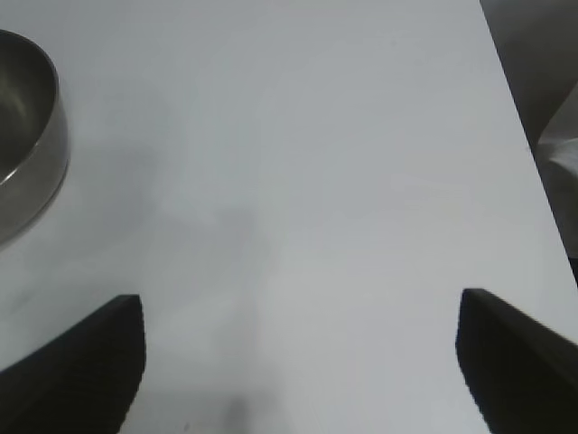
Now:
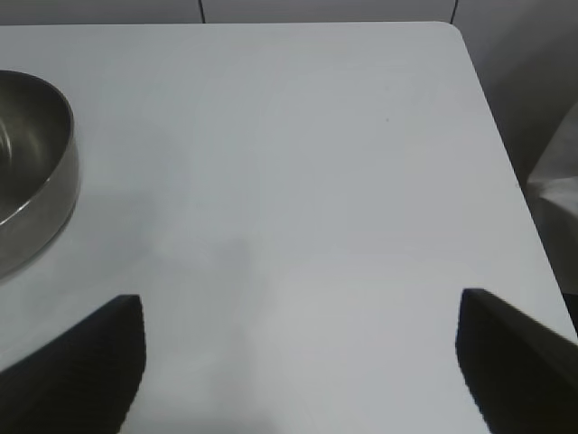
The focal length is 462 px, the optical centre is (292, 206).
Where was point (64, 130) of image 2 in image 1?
[53, 90]
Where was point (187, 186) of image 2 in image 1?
[184, 149]
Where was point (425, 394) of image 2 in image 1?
[428, 364]
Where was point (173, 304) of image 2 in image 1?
[172, 272]
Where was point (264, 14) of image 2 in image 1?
out of view
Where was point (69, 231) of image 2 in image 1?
[63, 196]
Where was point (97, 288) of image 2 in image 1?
[93, 256]
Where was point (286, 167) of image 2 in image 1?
[288, 129]
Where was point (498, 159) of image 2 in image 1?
[510, 120]
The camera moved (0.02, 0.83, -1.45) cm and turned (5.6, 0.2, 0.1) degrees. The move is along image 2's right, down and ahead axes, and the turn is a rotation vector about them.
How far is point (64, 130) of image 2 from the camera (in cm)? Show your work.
Match in image 1: (53, 90)
Lens distortion: small
Without the rotation = (53, 90) rotated by (-5.6, -0.2, -0.1) degrees = (55, 137)
Shift in x = 55 - 64 = -9 px, too small to triangulate
Estimated depth ~ 38.6 cm
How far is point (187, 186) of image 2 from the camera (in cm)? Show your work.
Match in image 1: (184, 149)
Lens distortion: small
Without the rotation = (184, 149) rotated by (-5.6, -0.2, -0.1) degrees = (183, 195)
Shift in y = 195 - 186 = 9 px, too small to triangulate
Estimated depth ~ 43.2 cm
